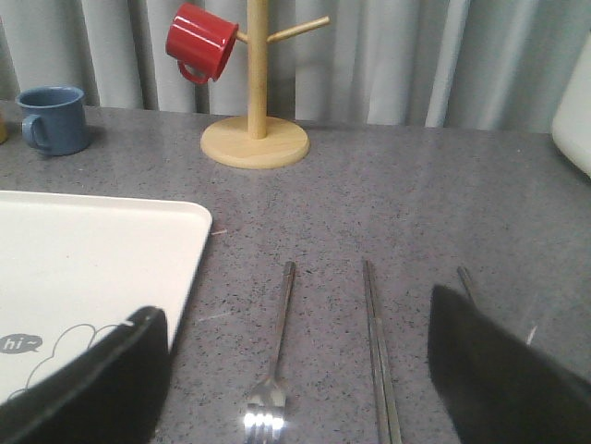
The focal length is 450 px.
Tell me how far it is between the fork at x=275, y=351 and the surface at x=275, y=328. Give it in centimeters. 2.2
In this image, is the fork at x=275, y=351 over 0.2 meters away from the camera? Yes
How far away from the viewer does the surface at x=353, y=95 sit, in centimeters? 71.5
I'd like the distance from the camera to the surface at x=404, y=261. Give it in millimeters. 434
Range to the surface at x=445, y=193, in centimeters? 54.2
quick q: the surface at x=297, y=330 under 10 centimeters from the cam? No
